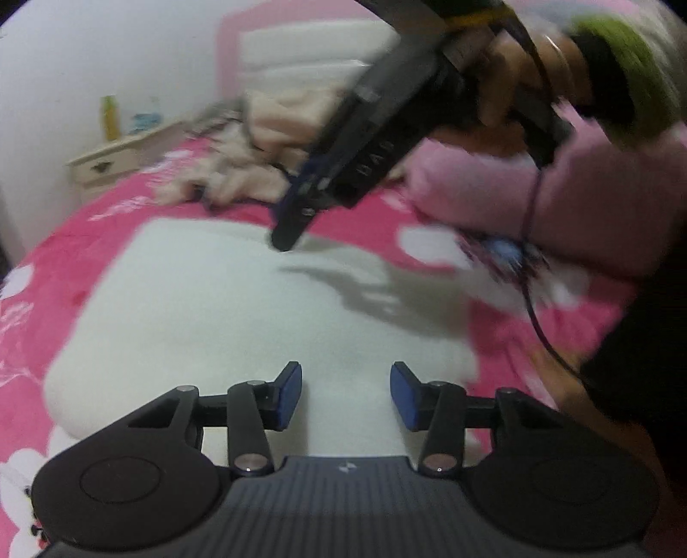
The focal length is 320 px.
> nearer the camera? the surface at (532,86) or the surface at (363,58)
The surface at (532,86)
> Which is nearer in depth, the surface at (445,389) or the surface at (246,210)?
The surface at (445,389)
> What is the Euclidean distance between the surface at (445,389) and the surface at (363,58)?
1234 mm
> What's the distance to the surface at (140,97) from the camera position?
1085 mm
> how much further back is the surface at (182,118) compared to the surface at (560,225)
875 mm
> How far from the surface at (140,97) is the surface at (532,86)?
1706 mm
